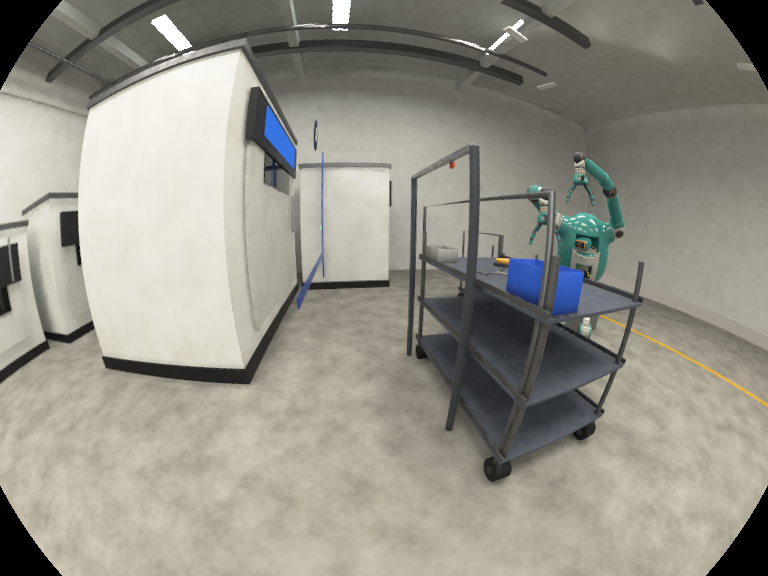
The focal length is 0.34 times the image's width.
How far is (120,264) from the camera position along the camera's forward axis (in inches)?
47.59

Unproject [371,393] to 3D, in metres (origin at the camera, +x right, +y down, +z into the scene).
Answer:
(-0.081, 0.687, 1.599)

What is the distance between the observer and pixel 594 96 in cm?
374.5

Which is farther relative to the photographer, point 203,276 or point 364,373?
point 364,373

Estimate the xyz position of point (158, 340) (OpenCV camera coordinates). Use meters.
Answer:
(-1.684, 0.392, 1.402)

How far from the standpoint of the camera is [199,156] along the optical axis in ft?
3.881

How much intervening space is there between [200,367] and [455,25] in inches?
235.65

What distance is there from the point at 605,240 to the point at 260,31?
193.96 inches

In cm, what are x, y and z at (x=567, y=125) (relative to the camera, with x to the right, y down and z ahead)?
(574.0, -508.3, 558.1)

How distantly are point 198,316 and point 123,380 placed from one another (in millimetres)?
1072

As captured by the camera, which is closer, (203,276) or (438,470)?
(438,470)

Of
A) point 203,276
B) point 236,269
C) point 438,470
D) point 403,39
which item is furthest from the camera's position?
point 403,39

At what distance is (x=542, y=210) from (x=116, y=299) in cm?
286.4

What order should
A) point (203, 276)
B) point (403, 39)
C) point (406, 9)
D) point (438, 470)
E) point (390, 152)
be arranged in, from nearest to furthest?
point (438, 470) < point (203, 276) < point (406, 9) < point (403, 39) < point (390, 152)

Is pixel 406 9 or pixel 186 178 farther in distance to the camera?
pixel 406 9

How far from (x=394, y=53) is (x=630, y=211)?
7235 millimetres

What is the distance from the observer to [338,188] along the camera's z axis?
379.6 centimetres

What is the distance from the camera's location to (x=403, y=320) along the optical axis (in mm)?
2867

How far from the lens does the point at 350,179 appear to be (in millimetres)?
3790

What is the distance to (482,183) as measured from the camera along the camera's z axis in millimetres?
5655

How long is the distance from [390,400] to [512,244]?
6015mm

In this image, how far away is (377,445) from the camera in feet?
3.801

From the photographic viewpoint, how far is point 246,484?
820 millimetres
